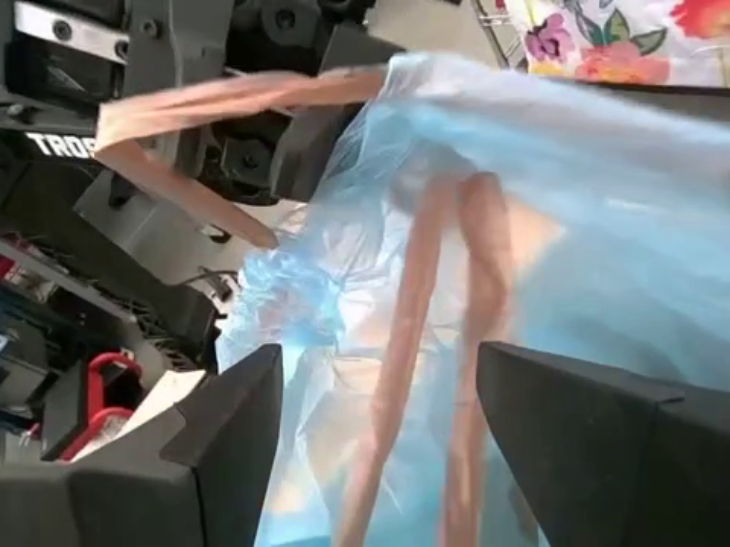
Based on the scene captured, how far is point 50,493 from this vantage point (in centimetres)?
3.6

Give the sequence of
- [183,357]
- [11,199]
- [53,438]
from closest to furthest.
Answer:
[11,199], [183,357], [53,438]

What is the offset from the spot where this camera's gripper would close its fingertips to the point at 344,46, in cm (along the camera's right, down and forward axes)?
(-1.0, -9.1, 4.7)

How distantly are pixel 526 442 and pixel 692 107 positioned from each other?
5.244ft

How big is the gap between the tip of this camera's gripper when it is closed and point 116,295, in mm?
463

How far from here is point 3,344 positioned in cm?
209.6

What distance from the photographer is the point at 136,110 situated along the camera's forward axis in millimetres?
112

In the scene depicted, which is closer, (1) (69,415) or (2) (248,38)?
(2) (248,38)

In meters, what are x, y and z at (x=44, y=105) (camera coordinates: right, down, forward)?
(-0.120, -0.063, 0.177)

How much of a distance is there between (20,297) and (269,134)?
2.566 m

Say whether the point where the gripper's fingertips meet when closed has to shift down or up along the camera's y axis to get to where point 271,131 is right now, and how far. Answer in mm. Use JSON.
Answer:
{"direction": "up", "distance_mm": 67}

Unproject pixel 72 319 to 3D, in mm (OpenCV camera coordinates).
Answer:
(-1487, 235, 2399)

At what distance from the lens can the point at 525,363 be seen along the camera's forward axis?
87 millimetres

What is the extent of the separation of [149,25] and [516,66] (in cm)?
176.2

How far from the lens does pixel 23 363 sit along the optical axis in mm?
2253

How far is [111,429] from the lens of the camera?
6.119 feet

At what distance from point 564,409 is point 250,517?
0.179ft

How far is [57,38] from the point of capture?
156 millimetres

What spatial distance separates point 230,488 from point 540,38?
5.461ft

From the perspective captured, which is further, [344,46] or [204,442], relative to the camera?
[344,46]

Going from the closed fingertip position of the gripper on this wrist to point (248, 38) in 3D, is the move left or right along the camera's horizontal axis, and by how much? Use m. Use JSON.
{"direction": "left", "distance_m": 0.043}

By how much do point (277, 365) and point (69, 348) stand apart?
2.752m

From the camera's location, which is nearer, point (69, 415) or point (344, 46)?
point (344, 46)

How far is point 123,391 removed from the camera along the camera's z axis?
2091 mm

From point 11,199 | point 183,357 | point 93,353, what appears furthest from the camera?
point 93,353

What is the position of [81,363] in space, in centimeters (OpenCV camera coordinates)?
(-129.2, 41.2, 215.3)

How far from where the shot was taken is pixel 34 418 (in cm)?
227.5
